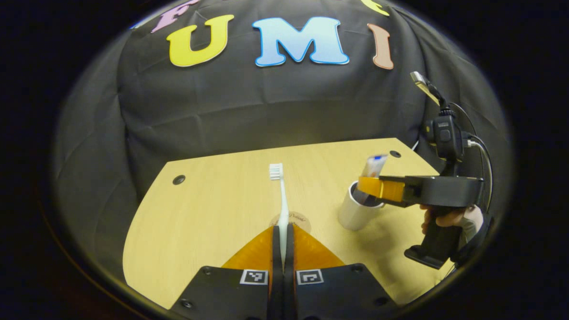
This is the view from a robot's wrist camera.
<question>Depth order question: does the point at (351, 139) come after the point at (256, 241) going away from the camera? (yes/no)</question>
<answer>yes</answer>
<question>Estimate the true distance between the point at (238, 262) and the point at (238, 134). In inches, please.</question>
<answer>26.9 in</answer>
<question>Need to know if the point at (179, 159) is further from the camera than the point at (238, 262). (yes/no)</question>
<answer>yes</answer>
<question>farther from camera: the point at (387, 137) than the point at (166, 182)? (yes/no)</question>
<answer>yes</answer>
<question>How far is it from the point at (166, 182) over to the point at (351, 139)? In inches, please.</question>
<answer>35.1 in</answer>
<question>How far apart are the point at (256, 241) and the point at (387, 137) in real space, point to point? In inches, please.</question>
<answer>36.8 in</answer>
